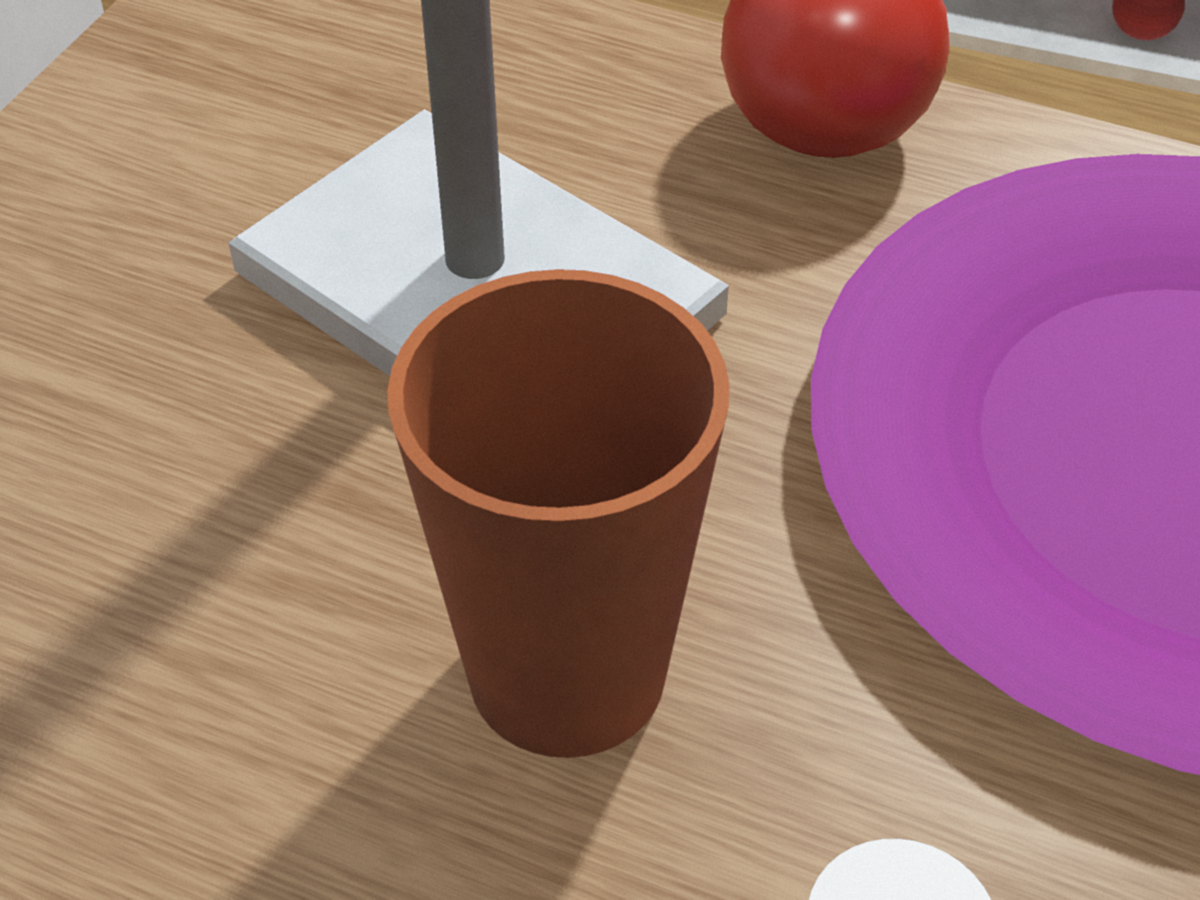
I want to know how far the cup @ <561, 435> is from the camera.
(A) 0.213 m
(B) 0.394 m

(B) 0.394 m

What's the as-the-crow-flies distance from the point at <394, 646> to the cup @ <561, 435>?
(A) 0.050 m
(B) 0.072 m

(B) 0.072 m

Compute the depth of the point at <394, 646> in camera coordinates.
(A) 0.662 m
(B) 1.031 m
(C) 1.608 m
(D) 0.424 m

(D) 0.424 m

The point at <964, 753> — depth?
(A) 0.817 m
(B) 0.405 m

(B) 0.405 m

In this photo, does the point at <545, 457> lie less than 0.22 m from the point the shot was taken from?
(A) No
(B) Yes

(A) No

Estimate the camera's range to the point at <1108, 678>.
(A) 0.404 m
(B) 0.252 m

(A) 0.404 m

